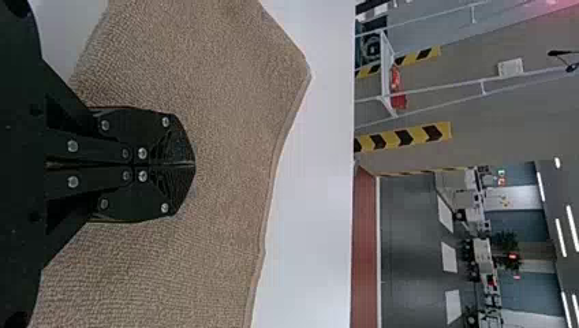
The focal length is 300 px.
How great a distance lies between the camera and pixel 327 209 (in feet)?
1.27

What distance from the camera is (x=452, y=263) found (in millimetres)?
6683

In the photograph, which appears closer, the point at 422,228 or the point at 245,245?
the point at 245,245

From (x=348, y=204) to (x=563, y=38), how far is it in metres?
2.10

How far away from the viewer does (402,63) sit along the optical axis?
7.446 ft

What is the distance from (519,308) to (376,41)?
1297.9 centimetres

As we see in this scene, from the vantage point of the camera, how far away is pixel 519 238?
1126.0 centimetres

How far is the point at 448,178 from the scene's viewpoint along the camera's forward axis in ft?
20.87

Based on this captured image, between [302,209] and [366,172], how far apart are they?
104.54 inches

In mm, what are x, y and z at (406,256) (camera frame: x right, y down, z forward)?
(1420, 1182, 3736)

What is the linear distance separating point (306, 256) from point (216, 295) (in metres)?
0.13

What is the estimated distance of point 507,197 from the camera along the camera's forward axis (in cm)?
1170.9

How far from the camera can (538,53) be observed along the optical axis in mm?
1762

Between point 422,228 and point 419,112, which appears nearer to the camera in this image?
point 419,112

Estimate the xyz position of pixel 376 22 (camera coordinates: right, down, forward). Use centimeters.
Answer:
(71.9, -122.6, 257.8)

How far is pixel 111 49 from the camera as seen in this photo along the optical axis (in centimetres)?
18.4

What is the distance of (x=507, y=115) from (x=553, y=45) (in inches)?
18.57

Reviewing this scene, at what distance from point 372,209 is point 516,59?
5.504 ft

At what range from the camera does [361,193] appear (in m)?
2.73

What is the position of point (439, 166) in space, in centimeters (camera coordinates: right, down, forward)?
(123.2, 2.8, 250.8)

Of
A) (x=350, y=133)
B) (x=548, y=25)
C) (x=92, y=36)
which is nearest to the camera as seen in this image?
(x=92, y=36)

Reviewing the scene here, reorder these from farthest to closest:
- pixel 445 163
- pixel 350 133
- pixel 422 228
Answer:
pixel 422 228, pixel 445 163, pixel 350 133

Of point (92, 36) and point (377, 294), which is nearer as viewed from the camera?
point (92, 36)
